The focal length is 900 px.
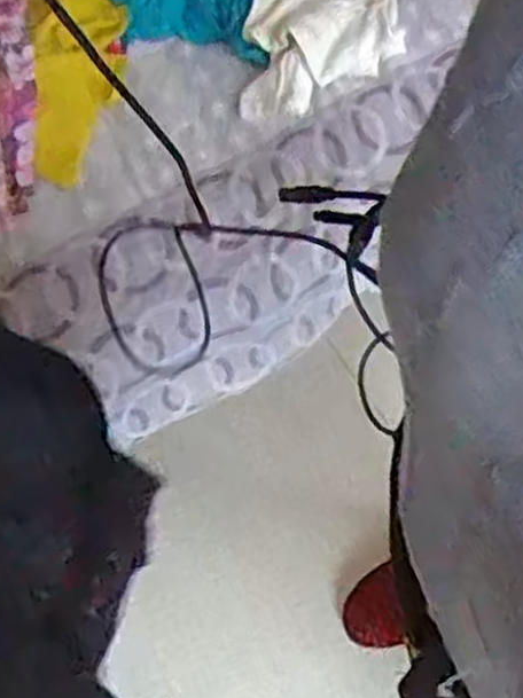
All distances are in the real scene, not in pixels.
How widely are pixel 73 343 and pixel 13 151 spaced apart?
0.273 metres

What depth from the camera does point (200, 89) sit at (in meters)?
1.136

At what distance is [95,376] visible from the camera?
102.7cm

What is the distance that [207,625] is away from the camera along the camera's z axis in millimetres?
1343

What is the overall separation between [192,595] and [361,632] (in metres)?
0.255

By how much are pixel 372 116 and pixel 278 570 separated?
66.1cm

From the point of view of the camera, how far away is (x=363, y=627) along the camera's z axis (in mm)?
1244

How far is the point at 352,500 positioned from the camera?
135.2 centimetres

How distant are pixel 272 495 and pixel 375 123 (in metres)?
0.581

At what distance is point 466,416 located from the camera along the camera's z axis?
228 mm

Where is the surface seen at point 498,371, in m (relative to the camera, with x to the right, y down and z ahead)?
(0.058, 0.006, 0.218)

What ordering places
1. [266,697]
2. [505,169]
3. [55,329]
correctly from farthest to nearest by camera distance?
[266,697], [55,329], [505,169]

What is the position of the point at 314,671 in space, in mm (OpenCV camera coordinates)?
(80, 454, 1333)

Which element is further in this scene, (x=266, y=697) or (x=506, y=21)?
(x=266, y=697)

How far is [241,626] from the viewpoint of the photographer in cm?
134.8

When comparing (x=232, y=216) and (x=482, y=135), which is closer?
(x=482, y=135)

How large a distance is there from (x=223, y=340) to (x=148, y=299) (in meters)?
0.113

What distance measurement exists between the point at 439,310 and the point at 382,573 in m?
1.103

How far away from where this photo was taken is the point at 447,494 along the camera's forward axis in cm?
25.4

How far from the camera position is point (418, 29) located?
3.607 ft

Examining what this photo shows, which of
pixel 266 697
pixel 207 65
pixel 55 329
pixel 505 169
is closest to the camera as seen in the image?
pixel 505 169

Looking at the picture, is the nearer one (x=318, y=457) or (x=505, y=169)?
(x=505, y=169)

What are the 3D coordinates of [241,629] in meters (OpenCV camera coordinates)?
(-0.023, 0.396, 1.346)
